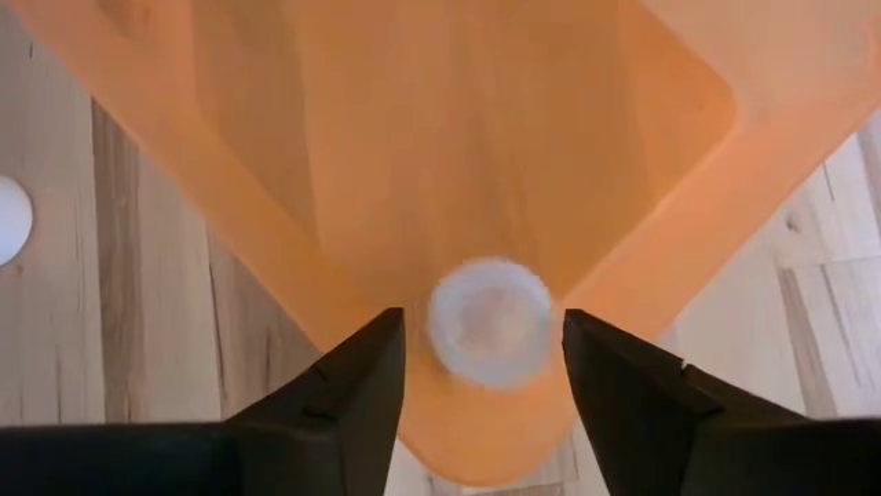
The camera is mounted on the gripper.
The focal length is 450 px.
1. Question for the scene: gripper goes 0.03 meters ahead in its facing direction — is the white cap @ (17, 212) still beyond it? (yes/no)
Yes.
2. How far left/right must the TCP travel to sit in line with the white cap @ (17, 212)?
Left by 0.180 meters.
